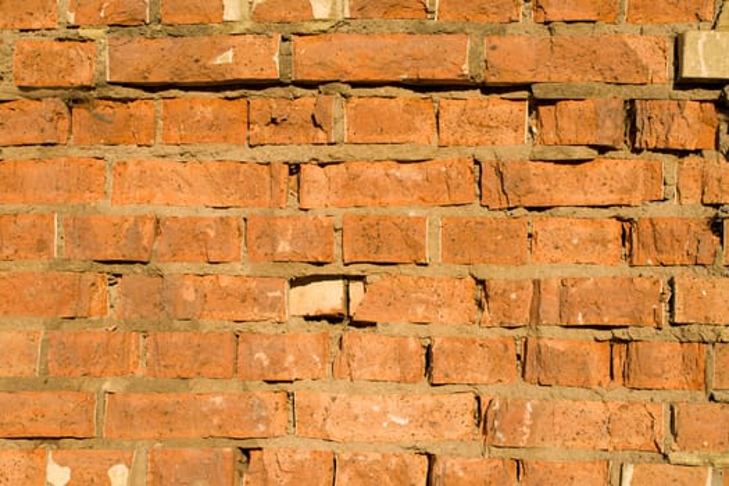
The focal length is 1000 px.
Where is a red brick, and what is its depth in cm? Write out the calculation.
Position in the image: (196, 415)
Endpoints: (104, 415), (286, 414)
Size in pixels = sqrt((286 - 104)^2 + (415 - 414)^2) = 182 px
Real size ≈ 25.0 cm
Distance = focal length * real size / size in pixels = 1000 * 25.0 / 182 = 137.4 cm
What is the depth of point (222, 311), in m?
1.376
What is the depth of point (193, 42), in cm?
138.3
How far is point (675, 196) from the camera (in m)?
1.365
